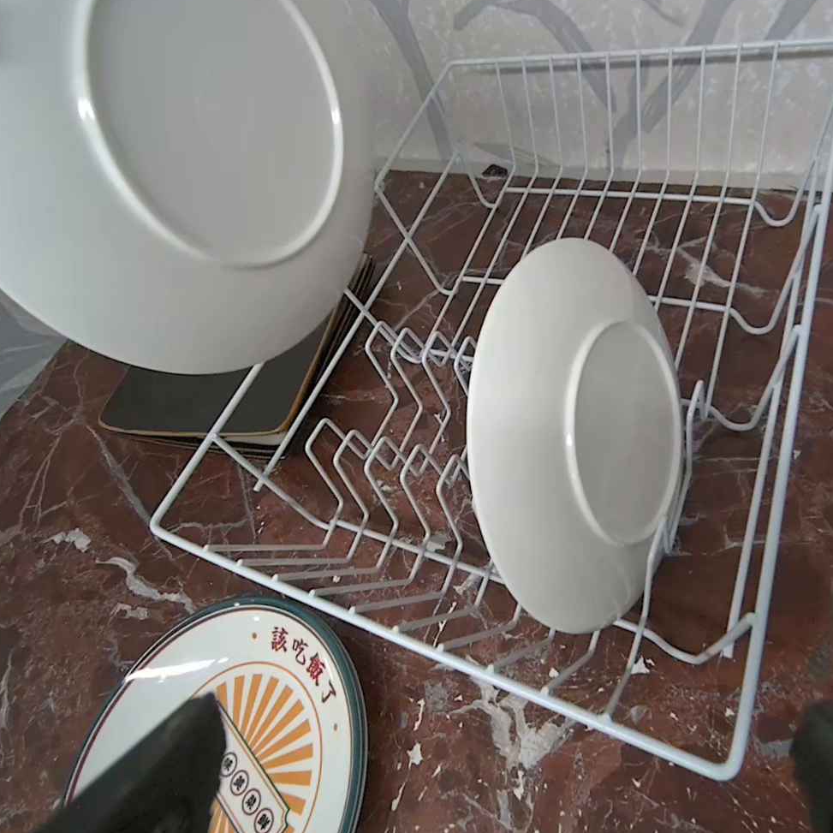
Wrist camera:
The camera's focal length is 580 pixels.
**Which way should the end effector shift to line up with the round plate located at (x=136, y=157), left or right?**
Left!

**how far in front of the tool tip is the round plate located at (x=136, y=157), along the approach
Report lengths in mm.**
152mm or so.

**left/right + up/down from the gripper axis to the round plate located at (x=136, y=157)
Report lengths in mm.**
Move the gripper 123mm to the left and 66mm up.

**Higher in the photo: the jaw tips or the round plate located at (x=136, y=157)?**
The round plate located at (x=136, y=157) is higher in the photo.

